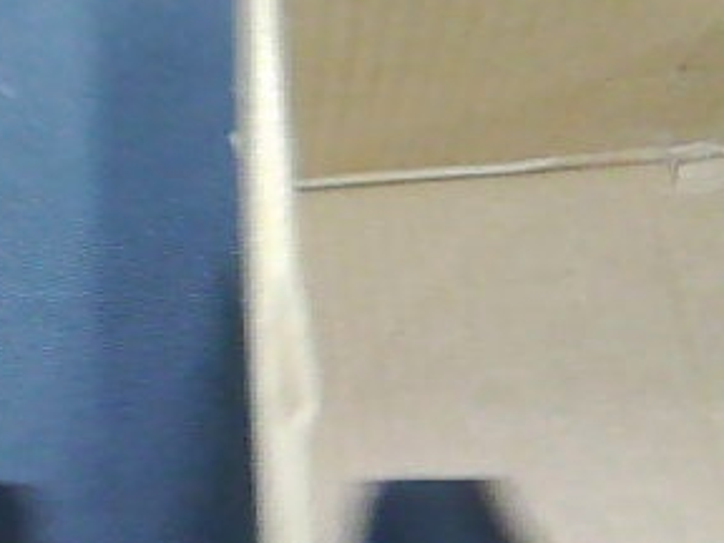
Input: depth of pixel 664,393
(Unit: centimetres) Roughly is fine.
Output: Maybe 41 cm.
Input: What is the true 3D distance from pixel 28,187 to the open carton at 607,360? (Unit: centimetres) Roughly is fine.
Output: It comes to 20 cm.
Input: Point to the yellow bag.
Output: I can't find the yellow bag in this picture.
